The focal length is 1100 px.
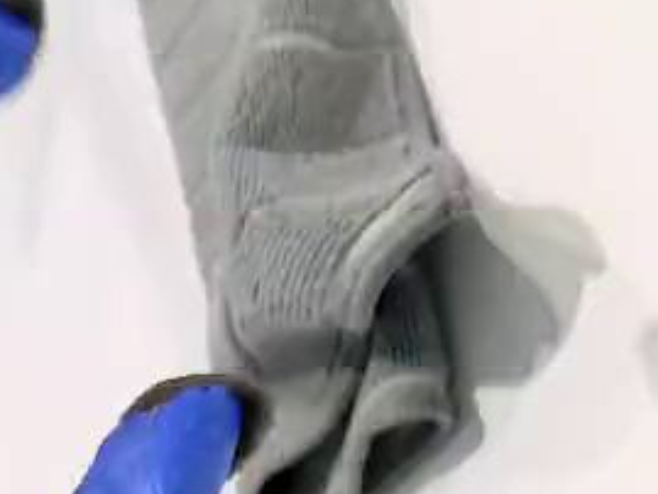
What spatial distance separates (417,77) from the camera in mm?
253

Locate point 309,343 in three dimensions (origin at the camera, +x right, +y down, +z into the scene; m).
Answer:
(-0.004, 0.020, 0.223)

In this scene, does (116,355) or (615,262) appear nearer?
(615,262)

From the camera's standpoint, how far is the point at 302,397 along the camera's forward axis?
231mm

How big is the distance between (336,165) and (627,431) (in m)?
0.093

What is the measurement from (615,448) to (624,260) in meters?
0.033

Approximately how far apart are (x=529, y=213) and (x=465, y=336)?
0.099 ft

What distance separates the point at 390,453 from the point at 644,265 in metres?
0.080

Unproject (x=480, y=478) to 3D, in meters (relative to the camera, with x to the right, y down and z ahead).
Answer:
(0.031, 0.047, 0.222)

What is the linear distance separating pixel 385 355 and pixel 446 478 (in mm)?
32

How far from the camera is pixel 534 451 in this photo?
0.686 feet

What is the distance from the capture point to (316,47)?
0.836 feet

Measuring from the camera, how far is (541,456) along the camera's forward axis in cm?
20.7

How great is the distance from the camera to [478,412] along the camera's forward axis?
0.223 metres

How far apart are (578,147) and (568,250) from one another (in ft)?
0.063

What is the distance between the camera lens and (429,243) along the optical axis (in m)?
0.243

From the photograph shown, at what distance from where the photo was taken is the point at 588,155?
0.204 m

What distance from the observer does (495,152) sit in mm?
226

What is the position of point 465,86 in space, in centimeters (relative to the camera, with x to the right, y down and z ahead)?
(2.9, -3.4, 23.7)
